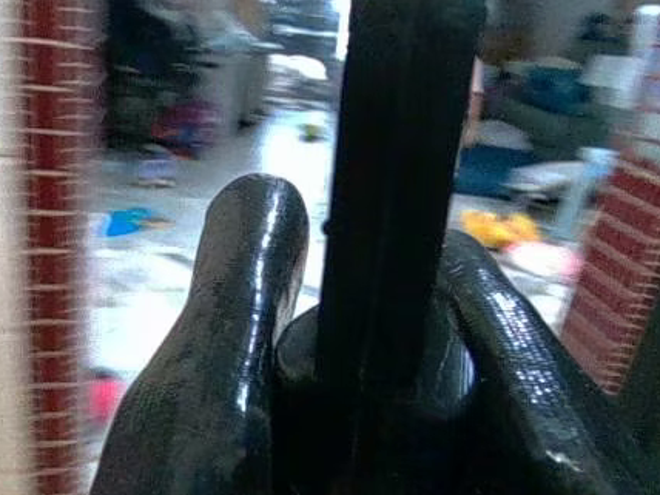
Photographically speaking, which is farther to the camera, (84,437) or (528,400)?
(84,437)

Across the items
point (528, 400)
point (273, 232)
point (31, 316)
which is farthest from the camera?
point (31, 316)

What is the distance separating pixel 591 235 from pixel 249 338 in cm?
120.5

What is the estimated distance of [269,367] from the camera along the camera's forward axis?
6.3 cm

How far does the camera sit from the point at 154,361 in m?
0.063

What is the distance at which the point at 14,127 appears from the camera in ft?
2.227

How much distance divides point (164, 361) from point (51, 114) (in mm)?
702

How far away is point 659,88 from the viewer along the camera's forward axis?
1.029 m

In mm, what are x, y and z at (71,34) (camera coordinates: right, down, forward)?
(-272, -223, 644)

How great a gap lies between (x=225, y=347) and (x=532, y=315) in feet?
0.111

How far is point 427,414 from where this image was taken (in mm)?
63

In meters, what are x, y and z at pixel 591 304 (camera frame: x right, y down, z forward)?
(0.466, 0.102, 1.151)

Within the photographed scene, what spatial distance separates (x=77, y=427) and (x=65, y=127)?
434mm

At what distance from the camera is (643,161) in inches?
41.35

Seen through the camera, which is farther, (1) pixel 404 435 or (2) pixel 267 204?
(2) pixel 267 204

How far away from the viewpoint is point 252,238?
0.078 metres

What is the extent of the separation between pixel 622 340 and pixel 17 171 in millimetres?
951

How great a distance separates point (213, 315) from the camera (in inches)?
2.53

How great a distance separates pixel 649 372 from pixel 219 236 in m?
1.185

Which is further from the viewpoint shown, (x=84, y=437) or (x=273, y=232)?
(x=84, y=437)

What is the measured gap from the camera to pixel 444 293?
0.246ft

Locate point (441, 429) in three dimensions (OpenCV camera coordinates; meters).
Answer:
(0.011, 0.018, 0.063)

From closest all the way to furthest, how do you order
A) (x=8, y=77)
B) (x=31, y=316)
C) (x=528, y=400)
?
(x=528, y=400) < (x=8, y=77) < (x=31, y=316)
